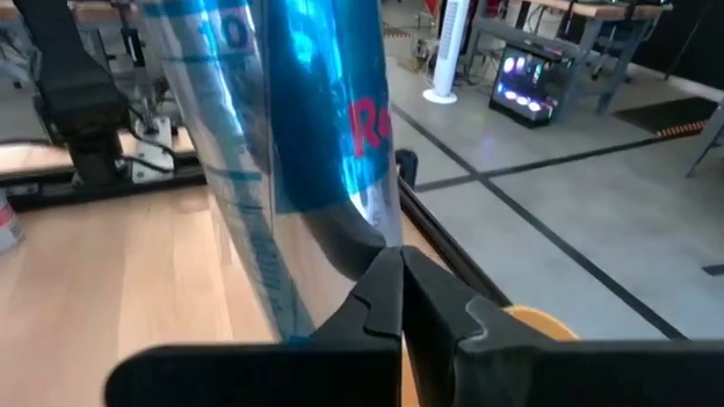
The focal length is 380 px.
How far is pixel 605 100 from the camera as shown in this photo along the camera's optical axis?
3.256m

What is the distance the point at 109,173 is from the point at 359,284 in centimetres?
52.4

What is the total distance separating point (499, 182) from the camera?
2222 mm

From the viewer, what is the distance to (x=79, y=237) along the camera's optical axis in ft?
1.415

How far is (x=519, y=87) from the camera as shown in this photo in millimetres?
2940

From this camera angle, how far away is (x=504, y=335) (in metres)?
0.059

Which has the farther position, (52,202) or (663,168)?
(663,168)

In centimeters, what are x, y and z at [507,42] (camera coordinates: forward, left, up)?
(296.6, -115.8, 128.3)

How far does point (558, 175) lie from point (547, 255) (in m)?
0.827

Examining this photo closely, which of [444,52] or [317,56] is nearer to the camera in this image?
[317,56]

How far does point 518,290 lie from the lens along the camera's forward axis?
154.8 centimetres

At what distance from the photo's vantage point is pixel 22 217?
1.478 ft

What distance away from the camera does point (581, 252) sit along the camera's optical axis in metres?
1.779

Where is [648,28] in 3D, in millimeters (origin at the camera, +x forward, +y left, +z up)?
(3158, -2436, 1492)

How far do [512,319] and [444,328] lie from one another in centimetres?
1.2

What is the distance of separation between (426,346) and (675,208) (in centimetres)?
276.6

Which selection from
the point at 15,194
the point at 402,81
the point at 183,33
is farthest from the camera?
the point at 402,81

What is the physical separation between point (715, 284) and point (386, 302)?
7.478 feet

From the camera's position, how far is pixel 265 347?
0.114ft

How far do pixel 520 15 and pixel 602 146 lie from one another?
1557 millimetres

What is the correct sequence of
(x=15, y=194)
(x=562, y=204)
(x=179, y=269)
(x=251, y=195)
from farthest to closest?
(x=562, y=204) → (x=15, y=194) → (x=179, y=269) → (x=251, y=195)

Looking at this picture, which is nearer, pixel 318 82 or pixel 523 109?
pixel 318 82

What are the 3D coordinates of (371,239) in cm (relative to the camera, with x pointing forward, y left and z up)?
(11.9, -0.3, -1.1)
